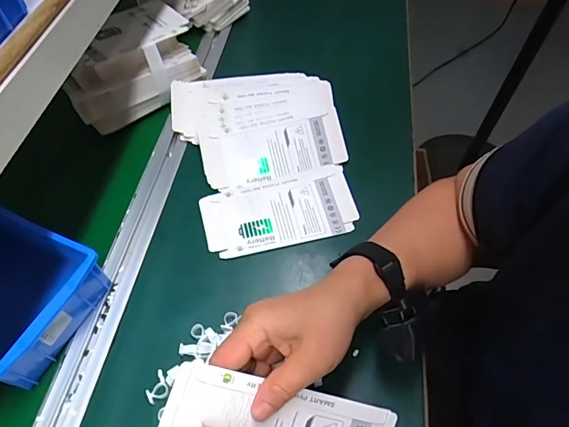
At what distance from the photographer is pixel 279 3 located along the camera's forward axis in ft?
2.908

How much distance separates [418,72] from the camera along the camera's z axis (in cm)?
109.3

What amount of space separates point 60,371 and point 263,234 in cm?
23.9

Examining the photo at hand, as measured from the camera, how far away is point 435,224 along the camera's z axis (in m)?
0.379

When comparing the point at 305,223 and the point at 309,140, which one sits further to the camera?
the point at 309,140

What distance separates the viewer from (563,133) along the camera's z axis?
0.741 feet

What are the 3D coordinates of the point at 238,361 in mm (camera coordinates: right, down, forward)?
(-32, 102, 282)

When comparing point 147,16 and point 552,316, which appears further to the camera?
point 147,16

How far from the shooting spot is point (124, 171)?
1.926ft

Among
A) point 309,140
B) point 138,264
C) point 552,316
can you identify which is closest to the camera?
point 552,316

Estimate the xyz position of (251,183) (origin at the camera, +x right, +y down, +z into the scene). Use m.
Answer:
(-0.041, -0.036, 0.495)

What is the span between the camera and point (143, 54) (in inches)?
20.71

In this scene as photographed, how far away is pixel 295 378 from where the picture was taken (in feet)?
0.906

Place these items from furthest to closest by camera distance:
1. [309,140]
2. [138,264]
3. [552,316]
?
[309,140] → [138,264] → [552,316]

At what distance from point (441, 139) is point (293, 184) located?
109.5cm

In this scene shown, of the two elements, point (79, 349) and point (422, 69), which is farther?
point (422, 69)

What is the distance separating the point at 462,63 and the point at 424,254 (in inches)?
38.11

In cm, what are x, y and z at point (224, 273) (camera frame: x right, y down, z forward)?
(-6.4, 6.3, 43.0)

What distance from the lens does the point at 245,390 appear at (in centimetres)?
28.6

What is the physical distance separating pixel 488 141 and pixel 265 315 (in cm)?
126.2

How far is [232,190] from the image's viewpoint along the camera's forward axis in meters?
0.492

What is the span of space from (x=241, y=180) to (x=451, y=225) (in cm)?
24.3

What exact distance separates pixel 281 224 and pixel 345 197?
0.083m
